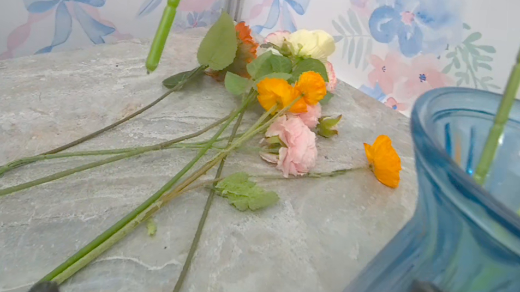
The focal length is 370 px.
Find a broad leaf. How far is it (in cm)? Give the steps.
Location: (216, 51)
Opposite edges: (209, 67), (232, 20)
Size in the image = sqrt((232 - 209)^2 + (67 - 20)^2) = 52 px
Physical size: about 8.0 cm
Depth = focal length * physical size / size in the image = 370 * 8.0 / 52 = 56.9 cm
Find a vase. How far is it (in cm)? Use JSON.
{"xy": [467, 255], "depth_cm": 12.0}
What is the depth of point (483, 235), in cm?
10.9
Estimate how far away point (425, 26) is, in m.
0.61
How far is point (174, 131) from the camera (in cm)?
47.7
